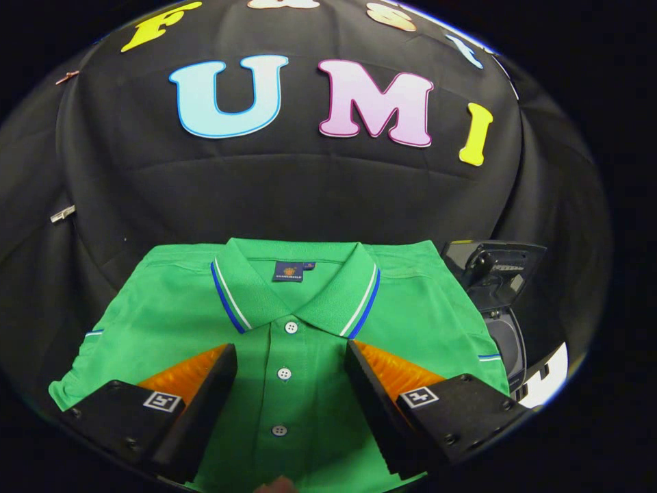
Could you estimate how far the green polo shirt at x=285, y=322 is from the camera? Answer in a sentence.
Along the camera's viewing axis, the green polo shirt at x=285, y=322 is 15.9 centimeters out.
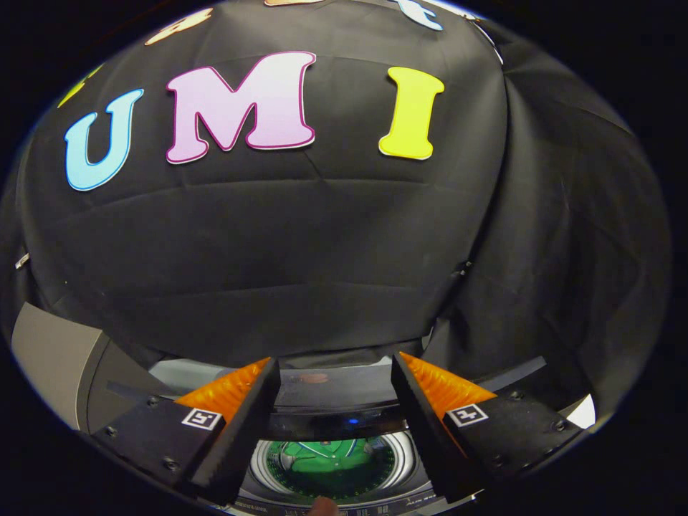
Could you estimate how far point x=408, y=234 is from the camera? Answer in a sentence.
Along the camera's viewing axis, point x=408, y=234 is 64.9 centimeters out.
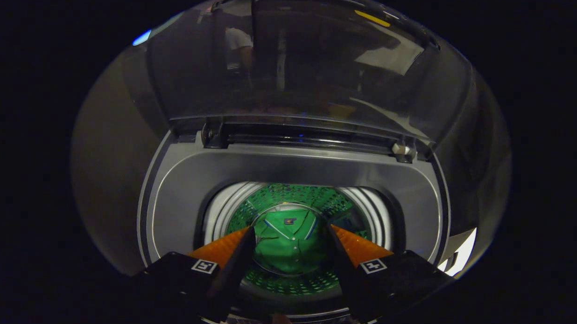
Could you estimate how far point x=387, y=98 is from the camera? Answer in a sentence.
Along the camera's viewing axis, point x=387, y=98 is 13.5 centimeters out.
